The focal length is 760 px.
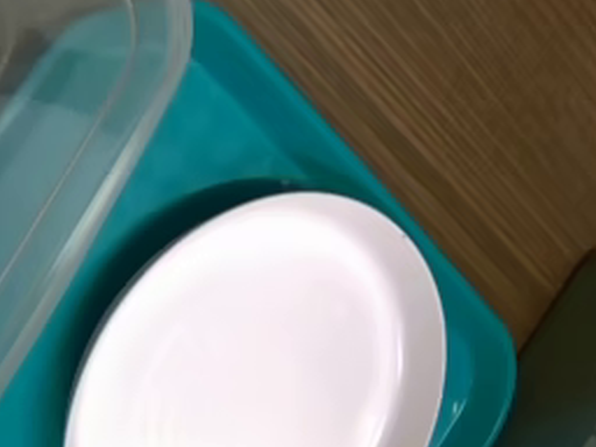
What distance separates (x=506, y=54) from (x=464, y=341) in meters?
0.138

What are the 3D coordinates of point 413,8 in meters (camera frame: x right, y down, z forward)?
(0.045, -0.090, 0.344)

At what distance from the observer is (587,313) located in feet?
1.397

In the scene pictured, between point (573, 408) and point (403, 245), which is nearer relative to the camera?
point (403, 245)

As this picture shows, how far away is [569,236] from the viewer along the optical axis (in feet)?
1.447

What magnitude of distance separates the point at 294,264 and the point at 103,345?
9.2 centimetres

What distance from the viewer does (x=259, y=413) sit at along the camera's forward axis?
12.61 inches

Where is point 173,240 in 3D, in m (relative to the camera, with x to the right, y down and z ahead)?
(-0.045, 0.006, 0.270)

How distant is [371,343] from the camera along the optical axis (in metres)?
0.349

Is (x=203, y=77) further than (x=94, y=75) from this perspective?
Yes

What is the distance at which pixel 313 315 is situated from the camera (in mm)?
329

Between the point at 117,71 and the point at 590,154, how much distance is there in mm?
281

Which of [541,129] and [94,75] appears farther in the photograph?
[541,129]

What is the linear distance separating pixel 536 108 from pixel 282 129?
159 mm

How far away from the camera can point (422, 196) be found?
36.7 centimetres

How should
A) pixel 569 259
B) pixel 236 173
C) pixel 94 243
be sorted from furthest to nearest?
1. pixel 569 259
2. pixel 236 173
3. pixel 94 243

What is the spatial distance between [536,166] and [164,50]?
229mm

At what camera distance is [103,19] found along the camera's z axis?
24.5cm

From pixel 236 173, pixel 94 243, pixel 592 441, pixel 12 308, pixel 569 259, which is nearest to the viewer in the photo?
pixel 12 308

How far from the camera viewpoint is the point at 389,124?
0.347m

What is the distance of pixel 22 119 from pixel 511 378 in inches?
11.24

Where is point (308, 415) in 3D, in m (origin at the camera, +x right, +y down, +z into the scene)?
(0.004, 0.085, 0.335)

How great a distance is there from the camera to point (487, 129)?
0.385 metres
